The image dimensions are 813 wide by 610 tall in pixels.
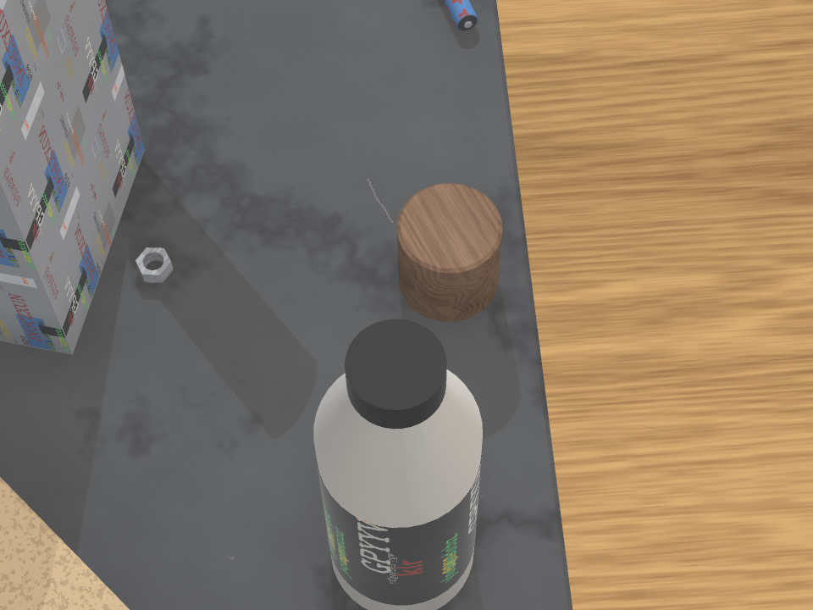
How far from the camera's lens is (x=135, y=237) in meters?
0.675

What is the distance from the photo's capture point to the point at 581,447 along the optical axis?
4.930ft

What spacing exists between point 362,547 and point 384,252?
6.62 inches

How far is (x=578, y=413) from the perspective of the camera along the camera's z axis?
1520 millimetres

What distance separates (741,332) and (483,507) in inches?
39.00

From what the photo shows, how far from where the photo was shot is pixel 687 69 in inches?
67.43

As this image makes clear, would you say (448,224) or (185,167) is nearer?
(448,224)

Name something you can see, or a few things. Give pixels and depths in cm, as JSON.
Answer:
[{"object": "nut", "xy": [152, 257], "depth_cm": 66.7}]

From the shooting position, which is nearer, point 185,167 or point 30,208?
point 30,208

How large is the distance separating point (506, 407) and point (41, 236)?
0.191 m

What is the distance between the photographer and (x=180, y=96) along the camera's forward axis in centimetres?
71.0

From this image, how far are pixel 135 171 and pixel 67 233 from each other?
0.080 metres

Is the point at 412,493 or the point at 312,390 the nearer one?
the point at 412,493

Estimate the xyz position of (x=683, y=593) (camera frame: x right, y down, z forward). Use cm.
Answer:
(24.6, 25.7, 143.3)

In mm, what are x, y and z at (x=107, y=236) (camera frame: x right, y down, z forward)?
(-124, -28, 665)

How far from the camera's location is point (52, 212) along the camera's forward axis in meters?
0.593

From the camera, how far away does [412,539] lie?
0.523m

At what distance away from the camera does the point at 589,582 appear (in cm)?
143.9
